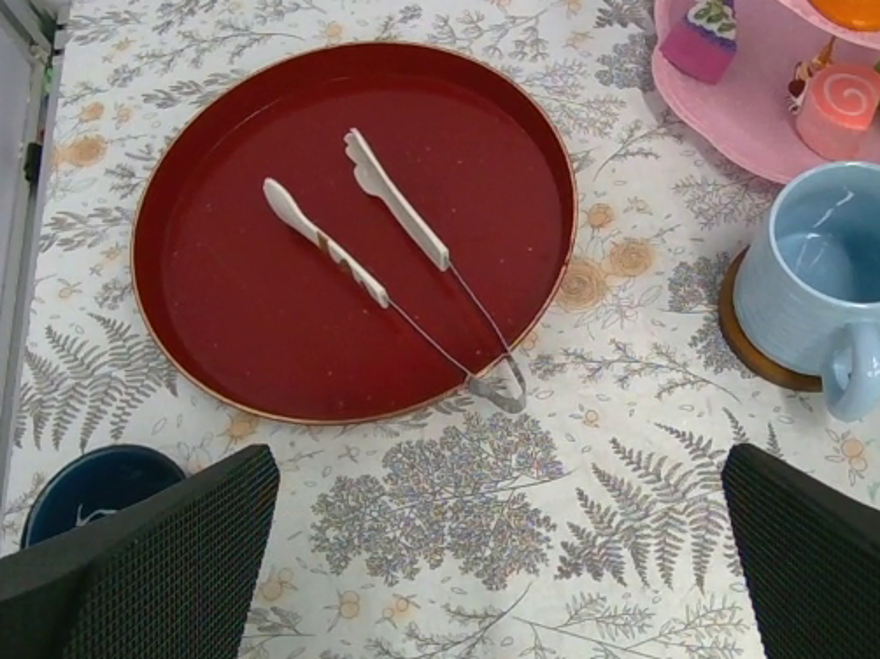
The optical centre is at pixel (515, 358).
Locate the dark-blue cup relative to the gripper fingertips. Express the answer as x, y, z in centimeters on the camera axes x right, y up, z backward. Answer: -22.1, -5.0, -24.6
